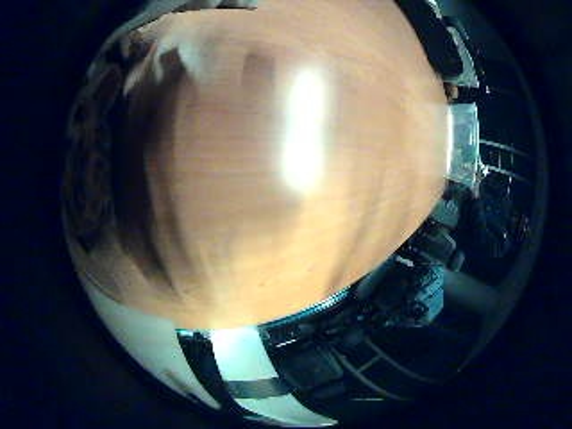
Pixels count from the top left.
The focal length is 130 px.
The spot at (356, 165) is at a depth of 13.1 centimetres.
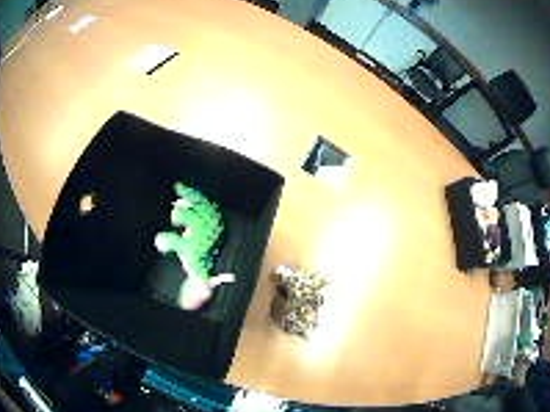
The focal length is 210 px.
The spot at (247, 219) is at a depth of 52.4 centimetres.
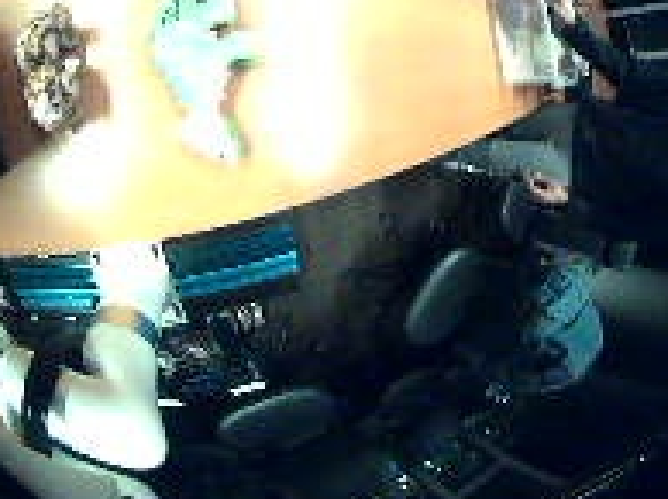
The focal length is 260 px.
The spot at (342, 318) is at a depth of 173.9 centimetres.
